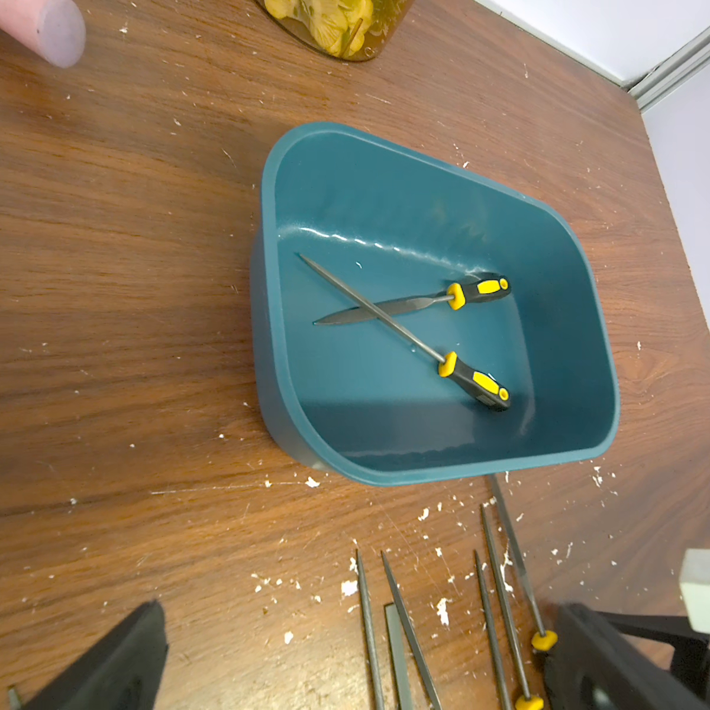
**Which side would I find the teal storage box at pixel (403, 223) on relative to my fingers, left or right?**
right

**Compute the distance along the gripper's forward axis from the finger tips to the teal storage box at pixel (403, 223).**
21.6 centimetres

